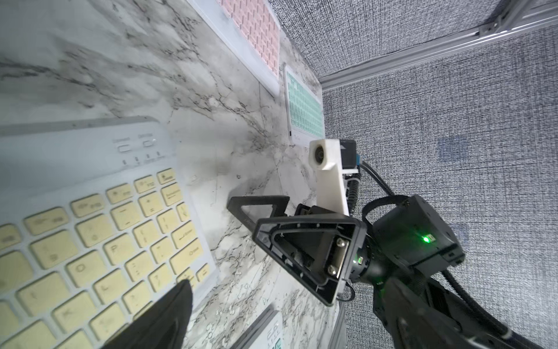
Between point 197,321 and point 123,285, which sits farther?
point 197,321

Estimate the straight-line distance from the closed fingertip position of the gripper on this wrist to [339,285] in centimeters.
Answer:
5.5

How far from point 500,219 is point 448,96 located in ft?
1.121

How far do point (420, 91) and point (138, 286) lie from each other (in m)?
0.754

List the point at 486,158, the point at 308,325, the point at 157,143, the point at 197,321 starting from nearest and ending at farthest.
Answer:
1. the point at 157,143
2. the point at 197,321
3. the point at 308,325
4. the point at 486,158

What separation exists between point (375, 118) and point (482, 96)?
10.45 inches

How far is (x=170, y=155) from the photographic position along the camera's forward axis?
16.4cm

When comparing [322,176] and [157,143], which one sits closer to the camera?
[157,143]

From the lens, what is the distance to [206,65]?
20.7 centimetres

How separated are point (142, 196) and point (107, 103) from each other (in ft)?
0.202

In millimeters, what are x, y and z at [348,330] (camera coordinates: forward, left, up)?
(680, -220, -497)

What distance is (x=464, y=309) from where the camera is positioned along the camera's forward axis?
0.208 m

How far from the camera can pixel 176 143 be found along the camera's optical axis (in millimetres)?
170

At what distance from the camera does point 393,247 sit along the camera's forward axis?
0.197 meters

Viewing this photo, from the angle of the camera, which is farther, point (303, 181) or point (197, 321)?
point (303, 181)

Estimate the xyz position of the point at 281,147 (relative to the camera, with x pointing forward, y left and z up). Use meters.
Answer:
(0.353, 0.006, 0.050)

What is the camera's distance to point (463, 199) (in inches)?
21.70

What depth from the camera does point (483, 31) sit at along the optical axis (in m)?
0.510

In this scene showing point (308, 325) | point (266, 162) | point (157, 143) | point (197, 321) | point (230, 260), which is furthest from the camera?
point (308, 325)

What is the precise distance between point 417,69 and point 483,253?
1.729 ft

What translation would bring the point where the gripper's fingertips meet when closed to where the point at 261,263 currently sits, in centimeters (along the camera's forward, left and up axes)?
(17.5, 3.3, -6.1)

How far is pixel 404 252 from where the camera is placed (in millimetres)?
194

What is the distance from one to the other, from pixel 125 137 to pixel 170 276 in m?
0.105

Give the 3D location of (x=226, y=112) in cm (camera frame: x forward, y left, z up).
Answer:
(23.0, 6.9, 7.2)

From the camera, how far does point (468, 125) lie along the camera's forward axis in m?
0.544

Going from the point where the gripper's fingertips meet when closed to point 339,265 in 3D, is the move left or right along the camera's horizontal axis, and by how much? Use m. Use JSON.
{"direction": "right", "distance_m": 0.037}

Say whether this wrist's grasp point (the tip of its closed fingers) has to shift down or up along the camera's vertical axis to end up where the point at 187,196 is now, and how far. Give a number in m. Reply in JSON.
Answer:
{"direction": "up", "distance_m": 0.035}
